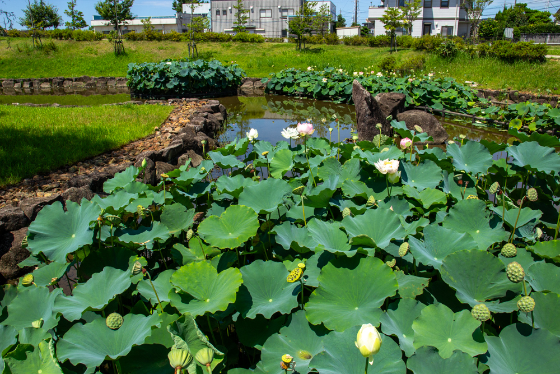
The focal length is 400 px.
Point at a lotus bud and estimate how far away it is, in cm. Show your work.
Pixel: (368, 341)
Endpoints: (367, 324), (370, 364)
Span in the image = √((370 − 367)² + (364 − 324)²) = 40 px
Physical span ≈ 12.7 cm
Distance = focal length × physical span / span in the image = 400 × 12.7 / 40 = 127.0 cm
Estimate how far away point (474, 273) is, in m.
1.609
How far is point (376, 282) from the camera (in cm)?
161.4
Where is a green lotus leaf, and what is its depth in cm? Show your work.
Pixel: (103, 340)
Endpoints: (56, 354), (161, 321)
Span in the image = √((161 − 56)² + (354 − 321)²) = 110 px
Physical span ≈ 42.1 cm
Distance = focal length × physical span / span in the image = 400 × 42.1 / 110 = 153.1 cm
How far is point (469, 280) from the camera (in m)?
1.613
